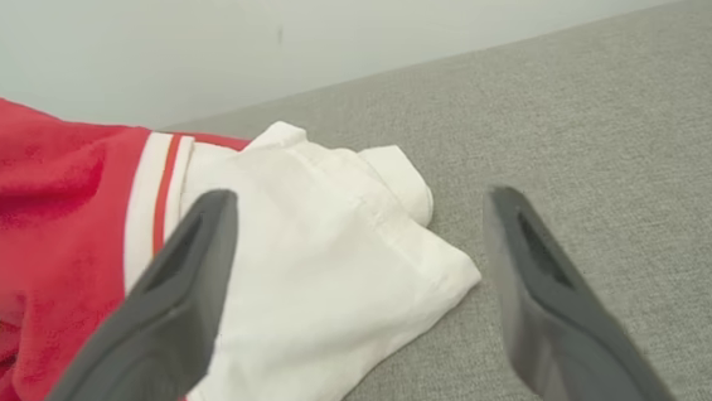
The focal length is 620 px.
> What is the distance between the camera and the surface at (262, 270)?
8.5 inches
> Where along the depth axis is the surface at (376, 302), counting from the camera?
8.5 inches
> Which is closer to the camera if you compare the surface at (412, 78) and the surface at (13, 62)?
The surface at (412, 78)
> the depth at the surface at (508, 174)?
11.1 inches
> Not the pixel distance, the real one: how far is the surface at (13, 62) from the surface at (435, 48)?
15.9 inches
> How far into the scene is the surface at (508, 78), counting from the camera?
14.4 inches
> depth of the surface at (435, 48)
22.4 inches
